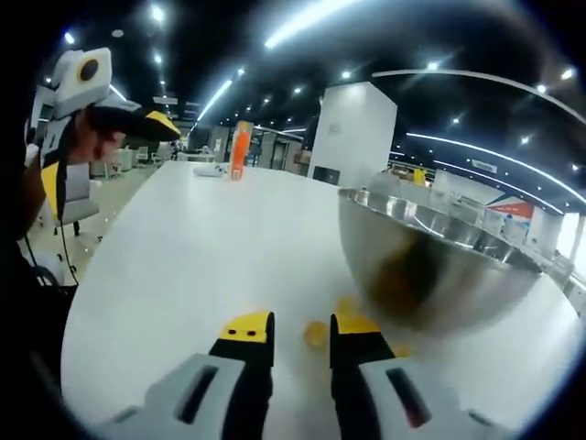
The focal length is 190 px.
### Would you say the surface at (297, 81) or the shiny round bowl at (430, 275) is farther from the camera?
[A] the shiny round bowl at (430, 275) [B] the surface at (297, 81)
B

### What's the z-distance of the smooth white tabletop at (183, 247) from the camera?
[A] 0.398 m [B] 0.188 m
B

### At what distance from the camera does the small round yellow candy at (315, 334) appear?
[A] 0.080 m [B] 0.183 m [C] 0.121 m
C

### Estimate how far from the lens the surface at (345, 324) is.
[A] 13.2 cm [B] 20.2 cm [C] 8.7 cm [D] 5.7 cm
C

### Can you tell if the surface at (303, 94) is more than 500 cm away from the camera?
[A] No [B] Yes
A

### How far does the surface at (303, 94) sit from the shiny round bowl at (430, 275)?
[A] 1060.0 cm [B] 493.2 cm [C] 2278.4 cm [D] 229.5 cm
B

